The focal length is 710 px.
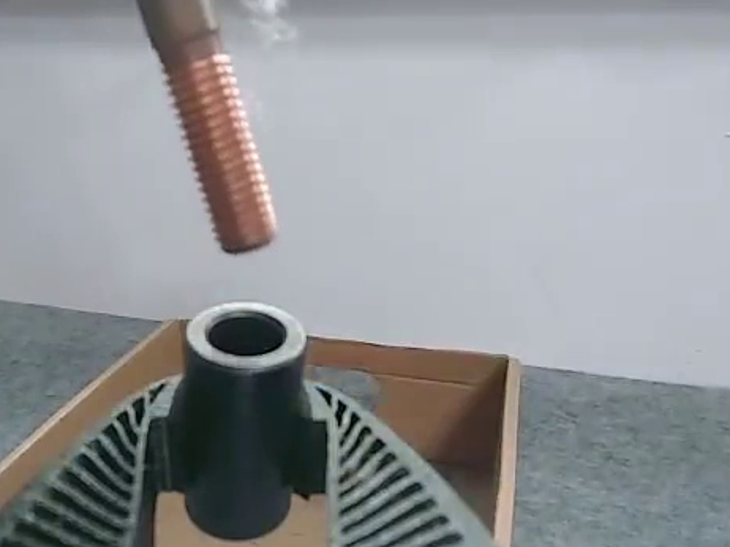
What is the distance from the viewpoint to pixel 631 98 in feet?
1.37

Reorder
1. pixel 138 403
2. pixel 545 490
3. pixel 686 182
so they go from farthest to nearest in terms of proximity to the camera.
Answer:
pixel 686 182 → pixel 545 490 → pixel 138 403

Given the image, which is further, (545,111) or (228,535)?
(545,111)

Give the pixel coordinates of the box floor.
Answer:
(457,484)

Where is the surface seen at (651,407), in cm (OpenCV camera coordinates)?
(17.6, 8.2, 45.3)

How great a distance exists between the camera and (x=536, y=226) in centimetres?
45.7

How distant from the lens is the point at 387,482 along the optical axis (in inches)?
3.90

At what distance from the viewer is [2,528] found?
0.279ft

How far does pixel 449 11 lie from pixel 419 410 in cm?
22.9

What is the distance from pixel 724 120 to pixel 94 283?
444mm

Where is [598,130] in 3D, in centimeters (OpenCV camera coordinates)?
(13.7, -8.4, 42.8)

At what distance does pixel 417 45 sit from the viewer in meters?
0.43

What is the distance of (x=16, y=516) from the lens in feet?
0.28

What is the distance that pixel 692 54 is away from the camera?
403mm

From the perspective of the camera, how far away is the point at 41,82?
1.622ft

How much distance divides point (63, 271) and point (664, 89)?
1.440 ft

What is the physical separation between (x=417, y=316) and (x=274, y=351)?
15.45 inches

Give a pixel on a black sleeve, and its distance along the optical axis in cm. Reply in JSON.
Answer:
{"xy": [244, 416], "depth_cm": 10.8}

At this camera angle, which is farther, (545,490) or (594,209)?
(594,209)
